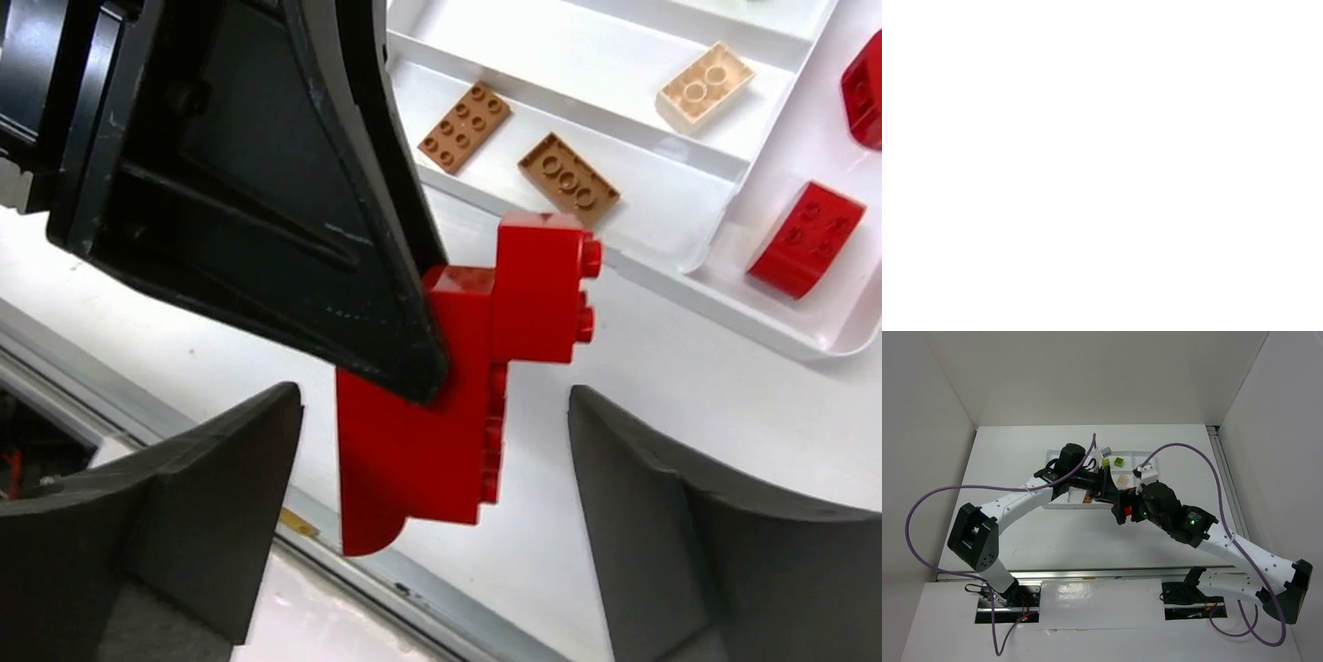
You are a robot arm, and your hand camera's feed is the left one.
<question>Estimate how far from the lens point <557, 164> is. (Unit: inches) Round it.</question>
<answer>14 inches</answer>
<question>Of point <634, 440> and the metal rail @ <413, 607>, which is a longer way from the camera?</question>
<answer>the metal rail @ <413, 607></answer>
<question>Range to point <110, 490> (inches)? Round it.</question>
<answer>3 inches</answer>
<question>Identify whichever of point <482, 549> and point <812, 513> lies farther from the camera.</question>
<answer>point <482, 549></answer>
